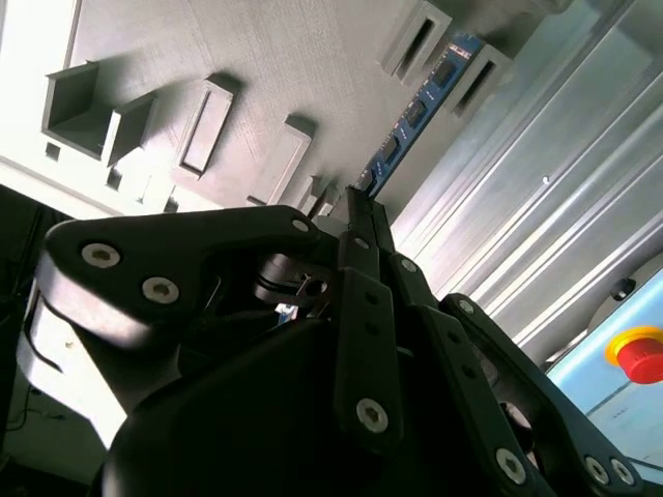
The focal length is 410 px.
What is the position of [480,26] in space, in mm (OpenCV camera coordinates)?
(75, -110, 204)

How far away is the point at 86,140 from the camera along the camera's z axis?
0.217m

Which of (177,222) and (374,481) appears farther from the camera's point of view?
(177,222)

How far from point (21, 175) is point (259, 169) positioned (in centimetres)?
16.3

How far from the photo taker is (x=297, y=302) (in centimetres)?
11.5

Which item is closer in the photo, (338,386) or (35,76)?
(338,386)

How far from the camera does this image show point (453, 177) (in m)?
0.254

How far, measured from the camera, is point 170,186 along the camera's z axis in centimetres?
26.8

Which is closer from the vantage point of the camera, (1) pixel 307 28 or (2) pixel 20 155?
(1) pixel 307 28

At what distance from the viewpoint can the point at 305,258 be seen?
4.46 inches

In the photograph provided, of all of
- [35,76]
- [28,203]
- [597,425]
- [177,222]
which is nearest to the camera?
[177,222]

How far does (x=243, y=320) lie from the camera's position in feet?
0.341

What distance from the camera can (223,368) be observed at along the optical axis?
70 millimetres

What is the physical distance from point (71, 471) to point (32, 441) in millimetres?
238

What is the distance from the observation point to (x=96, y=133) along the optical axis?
225 mm

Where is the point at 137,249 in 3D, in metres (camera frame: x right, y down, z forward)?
(-0.038, 0.001, 0.079)

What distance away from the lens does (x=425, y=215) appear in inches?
10.59

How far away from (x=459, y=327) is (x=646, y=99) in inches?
8.38

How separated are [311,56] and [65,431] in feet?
6.508

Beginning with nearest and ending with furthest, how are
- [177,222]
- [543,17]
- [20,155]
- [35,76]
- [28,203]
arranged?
[177,222], [543,17], [35,76], [20,155], [28,203]

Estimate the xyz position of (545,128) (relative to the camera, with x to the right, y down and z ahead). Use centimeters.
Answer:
(12.4, -6.7, 23.6)

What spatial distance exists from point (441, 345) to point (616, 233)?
244 millimetres
